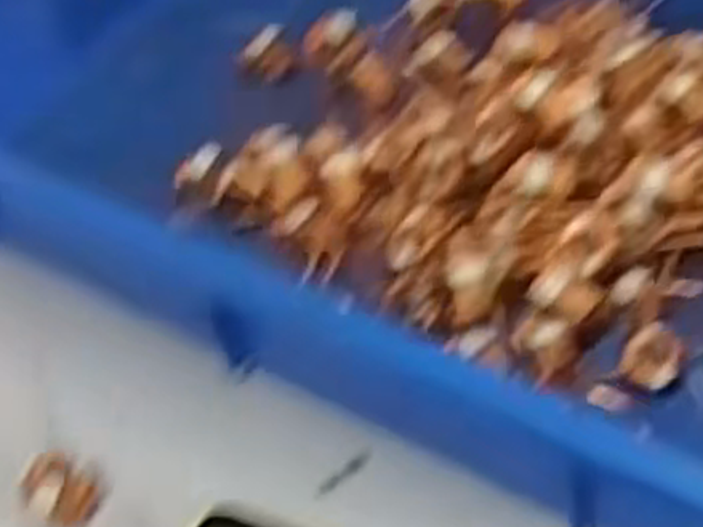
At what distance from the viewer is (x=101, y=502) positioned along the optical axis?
0.446 meters

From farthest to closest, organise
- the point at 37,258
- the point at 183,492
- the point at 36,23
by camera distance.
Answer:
the point at 36,23 > the point at 37,258 > the point at 183,492

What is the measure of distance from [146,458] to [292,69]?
0.229m

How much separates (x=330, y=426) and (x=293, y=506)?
0.117 ft

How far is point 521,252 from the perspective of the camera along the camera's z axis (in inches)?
18.42

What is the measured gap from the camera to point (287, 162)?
0.504 m

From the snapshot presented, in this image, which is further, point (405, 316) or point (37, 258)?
point (37, 258)

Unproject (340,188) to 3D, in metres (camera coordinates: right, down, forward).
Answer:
(-0.004, -0.030, 0.490)

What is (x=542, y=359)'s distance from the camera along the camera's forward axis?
1.464 ft

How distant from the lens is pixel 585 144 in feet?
1.548

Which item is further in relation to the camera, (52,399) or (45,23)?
(45,23)

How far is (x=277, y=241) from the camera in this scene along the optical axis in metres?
0.503

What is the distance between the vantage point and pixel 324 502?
0.440 metres

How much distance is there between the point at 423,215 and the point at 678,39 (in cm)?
17.2

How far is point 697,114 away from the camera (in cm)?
49.4

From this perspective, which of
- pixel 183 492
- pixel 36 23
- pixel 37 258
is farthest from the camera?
pixel 36 23

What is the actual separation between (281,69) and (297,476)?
234mm

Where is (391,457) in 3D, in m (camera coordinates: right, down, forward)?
(0.015, 0.072, 0.447)

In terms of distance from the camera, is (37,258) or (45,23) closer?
(37,258)

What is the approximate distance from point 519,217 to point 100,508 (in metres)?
0.190

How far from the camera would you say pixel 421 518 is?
0.439m

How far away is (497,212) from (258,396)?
118 millimetres

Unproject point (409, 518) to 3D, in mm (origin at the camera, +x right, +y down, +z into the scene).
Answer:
(21, 92, 439)
